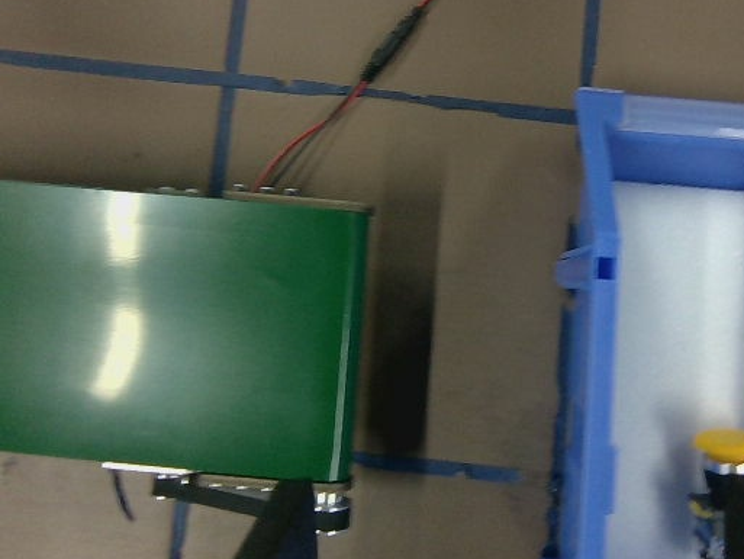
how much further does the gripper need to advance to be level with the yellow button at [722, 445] 21.4 cm from the fingertips.
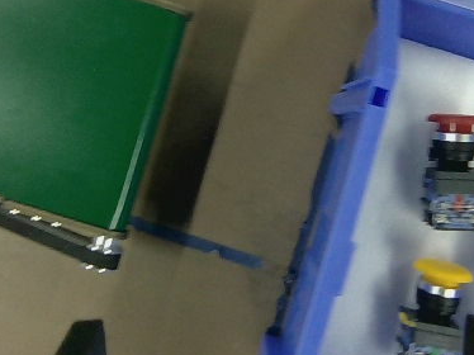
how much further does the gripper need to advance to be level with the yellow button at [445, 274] 22.3 cm from the fingertips.
